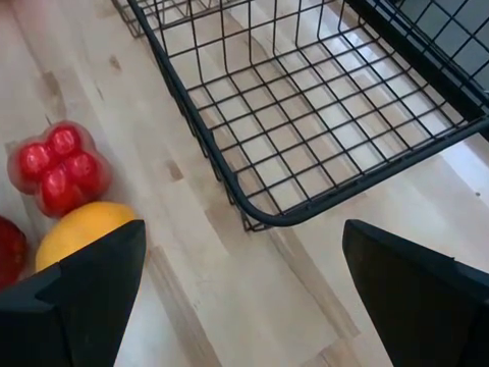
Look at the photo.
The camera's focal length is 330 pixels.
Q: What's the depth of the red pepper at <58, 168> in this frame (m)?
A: 0.220m, roughly.
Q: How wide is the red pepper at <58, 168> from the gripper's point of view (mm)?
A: Just about 58mm.
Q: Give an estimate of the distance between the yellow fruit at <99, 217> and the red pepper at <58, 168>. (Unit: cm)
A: Roughly 4.2cm in a straight line.
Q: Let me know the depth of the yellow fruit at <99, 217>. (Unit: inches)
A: It's 8.9in away.
